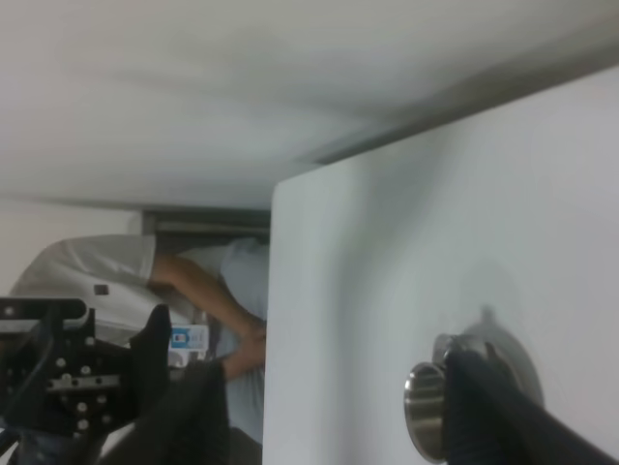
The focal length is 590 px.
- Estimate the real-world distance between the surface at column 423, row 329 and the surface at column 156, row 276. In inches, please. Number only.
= 25
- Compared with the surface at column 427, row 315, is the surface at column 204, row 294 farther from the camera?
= yes
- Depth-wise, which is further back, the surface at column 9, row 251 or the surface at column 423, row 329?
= surface at column 9, row 251
